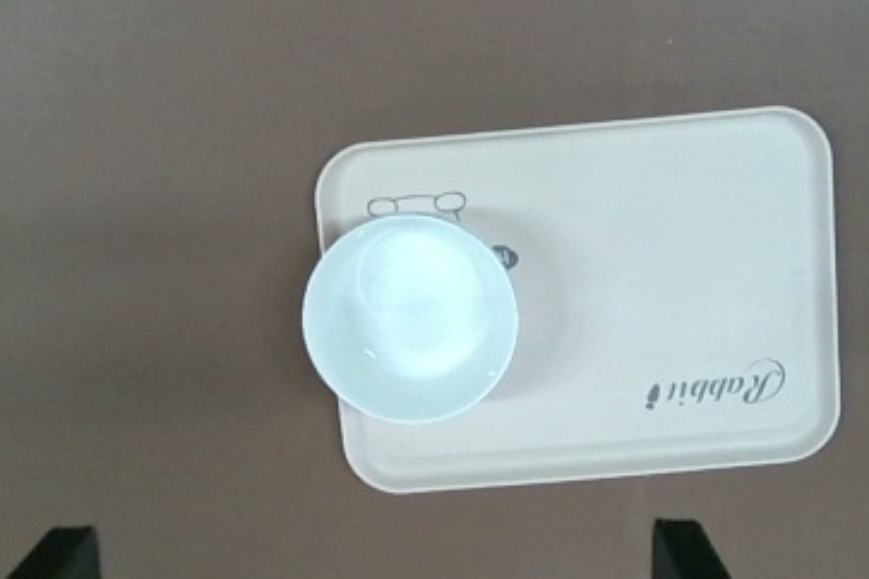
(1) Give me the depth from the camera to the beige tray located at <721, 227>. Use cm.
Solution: 55.5 centimetres
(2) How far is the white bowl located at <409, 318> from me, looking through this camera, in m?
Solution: 0.553 metres
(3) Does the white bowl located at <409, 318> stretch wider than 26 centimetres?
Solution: no
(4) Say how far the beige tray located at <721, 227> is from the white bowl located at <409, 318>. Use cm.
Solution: 19.4 centimetres
